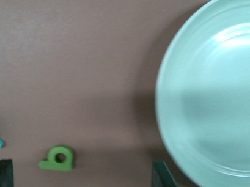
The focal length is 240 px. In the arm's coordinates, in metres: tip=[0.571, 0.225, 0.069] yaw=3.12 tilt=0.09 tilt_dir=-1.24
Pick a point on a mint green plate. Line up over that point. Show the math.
Mint green plate: at (233, 92)
Spot straight below the gripper: (90, 137)
Error right in the image ≈ 0.138 m
Error up in the image ≈ 0.045 m
Image right, in the arm's axes = (cos(yaw), sin(yaw)) = (cos(3.12), sin(3.12)) = (-1.000, 0.022)
Image up, in the arm's axes = (-sin(yaw), cos(yaw)) = (-0.022, -1.000)
Move = error right * image right + error up * image up = 0.138 * (-1.000, 0.022) + 0.045 * (-0.022, -1.000) = (-0.139, -0.042) m
Goal = tip + move = (0.571, 0.225) + (-0.139, -0.042) = (0.432, 0.183) m
Length of the move = sqrt((-0.139)^2 + (-0.042)^2) = 0.145 m
Lined up already (within 0.02 m)? 0.145 >= 0.02, so no
